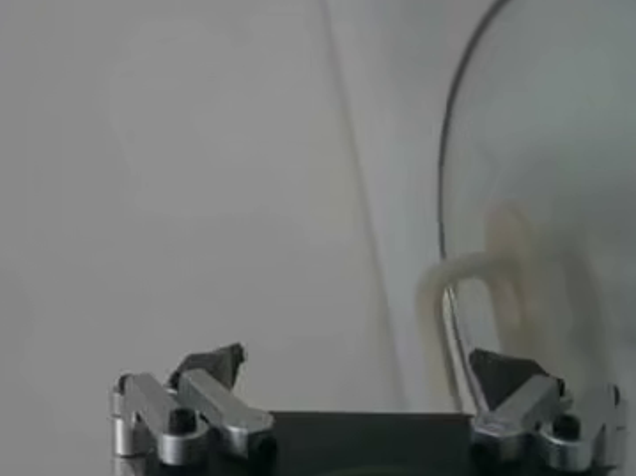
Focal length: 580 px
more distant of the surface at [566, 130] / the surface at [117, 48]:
the surface at [117, 48]
